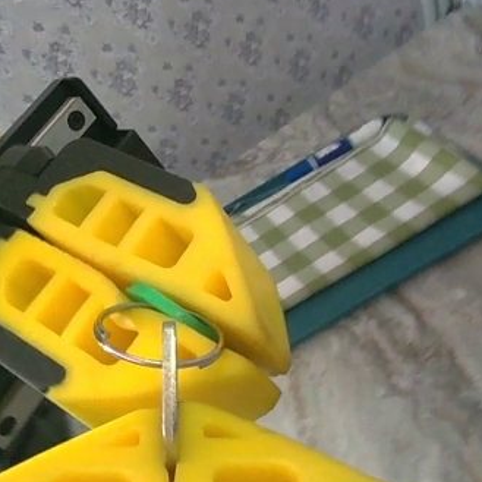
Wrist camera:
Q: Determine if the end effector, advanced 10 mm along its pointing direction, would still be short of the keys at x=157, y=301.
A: Yes
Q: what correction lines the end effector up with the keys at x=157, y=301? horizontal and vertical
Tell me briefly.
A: Just 2 mm left and 11 mm up.
